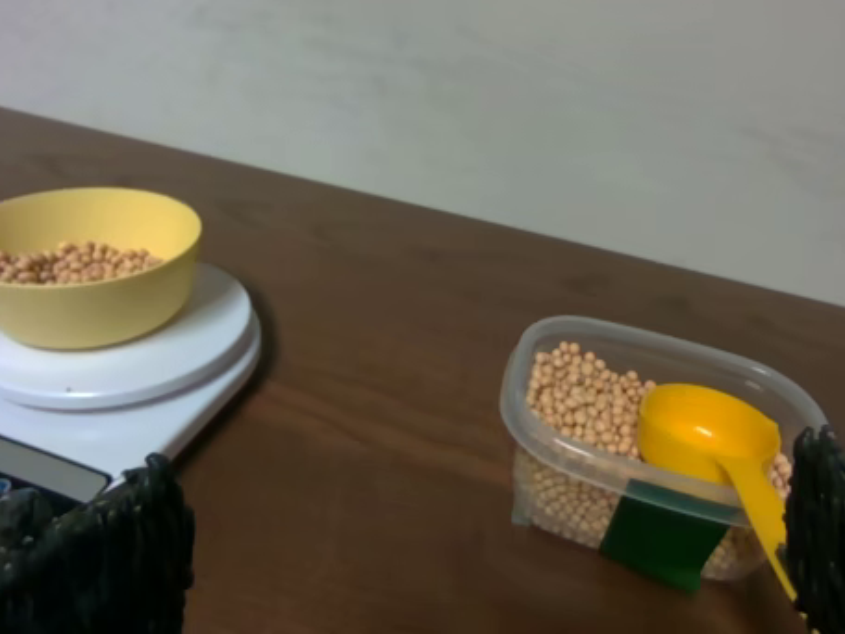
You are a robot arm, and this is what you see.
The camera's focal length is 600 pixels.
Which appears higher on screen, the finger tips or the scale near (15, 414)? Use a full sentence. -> In the photo, the scale near (15, 414) appears higher than the finger tips.
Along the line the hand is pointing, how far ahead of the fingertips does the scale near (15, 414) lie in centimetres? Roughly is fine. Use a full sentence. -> The approach-axis offset between the TCP and the scale is 17 cm.
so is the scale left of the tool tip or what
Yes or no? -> Yes
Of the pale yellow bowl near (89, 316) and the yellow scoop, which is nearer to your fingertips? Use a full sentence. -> For the pale yellow bowl versus the yellow scoop, the item nearer the tool tip is the yellow scoop.
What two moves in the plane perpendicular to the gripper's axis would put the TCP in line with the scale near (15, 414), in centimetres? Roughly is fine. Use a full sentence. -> In the tool frame, pointing the fingers straight at the scale near (15, 414) calls for a shift of 22 cm left and 10 cm down.
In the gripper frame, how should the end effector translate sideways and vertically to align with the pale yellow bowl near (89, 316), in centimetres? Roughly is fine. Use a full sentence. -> To center the pale yellow bowl near (89, 316) on the tool axis, the gripper moves 18 cm left and 5 cm down.
